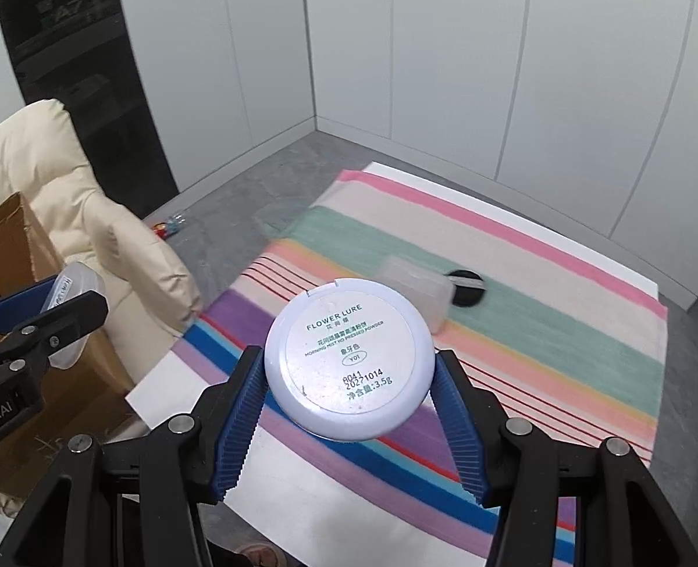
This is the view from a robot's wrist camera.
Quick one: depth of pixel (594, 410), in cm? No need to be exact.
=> 32cm
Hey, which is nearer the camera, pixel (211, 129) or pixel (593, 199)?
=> pixel (593, 199)
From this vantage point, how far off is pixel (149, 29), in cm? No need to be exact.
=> 77cm
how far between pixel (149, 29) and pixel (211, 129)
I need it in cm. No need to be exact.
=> 48cm
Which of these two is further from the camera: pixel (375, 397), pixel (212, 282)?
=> pixel (212, 282)
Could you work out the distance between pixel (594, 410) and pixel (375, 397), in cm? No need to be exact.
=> 36cm
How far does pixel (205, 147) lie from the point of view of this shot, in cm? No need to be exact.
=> 121cm
